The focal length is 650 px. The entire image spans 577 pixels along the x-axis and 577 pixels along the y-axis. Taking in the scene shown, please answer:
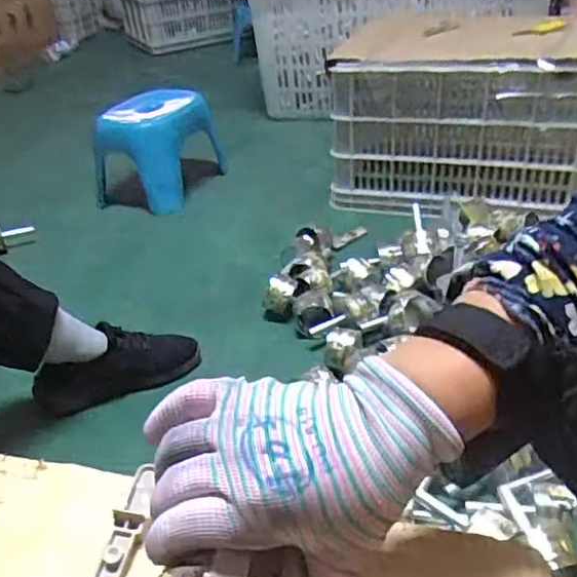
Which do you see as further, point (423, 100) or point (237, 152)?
point (237, 152)

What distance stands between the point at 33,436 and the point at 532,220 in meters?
0.845

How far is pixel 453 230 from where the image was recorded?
1.146 meters

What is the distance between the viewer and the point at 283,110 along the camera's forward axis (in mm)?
1946

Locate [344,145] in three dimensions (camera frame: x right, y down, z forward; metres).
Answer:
(0.109, -0.280, 1.350)

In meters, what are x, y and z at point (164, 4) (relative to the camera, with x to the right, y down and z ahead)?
(-0.478, -1.068, 2.598)

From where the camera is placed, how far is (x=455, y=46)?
132.5 cm

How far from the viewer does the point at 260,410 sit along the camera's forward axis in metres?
0.286

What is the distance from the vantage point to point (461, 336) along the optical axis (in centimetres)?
30.3

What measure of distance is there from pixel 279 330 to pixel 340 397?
74.6cm

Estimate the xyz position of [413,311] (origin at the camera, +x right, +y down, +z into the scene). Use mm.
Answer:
(175, 35, 930)

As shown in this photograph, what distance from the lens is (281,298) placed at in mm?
1043

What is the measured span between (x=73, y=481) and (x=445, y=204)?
1.045m

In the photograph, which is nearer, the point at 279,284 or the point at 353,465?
the point at 353,465

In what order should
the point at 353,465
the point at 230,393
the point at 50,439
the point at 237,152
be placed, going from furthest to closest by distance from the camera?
1. the point at 237,152
2. the point at 50,439
3. the point at 230,393
4. the point at 353,465

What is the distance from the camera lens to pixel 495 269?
0.314 metres

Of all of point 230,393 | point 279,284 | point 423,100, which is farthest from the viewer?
point 423,100

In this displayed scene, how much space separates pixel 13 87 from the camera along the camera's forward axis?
2.619 meters

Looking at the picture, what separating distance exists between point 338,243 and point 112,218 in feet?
2.139

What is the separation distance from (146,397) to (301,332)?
0.863 feet

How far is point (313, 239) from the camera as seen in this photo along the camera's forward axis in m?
1.179

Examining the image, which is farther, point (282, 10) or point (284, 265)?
point (282, 10)

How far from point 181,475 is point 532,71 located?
1090 millimetres
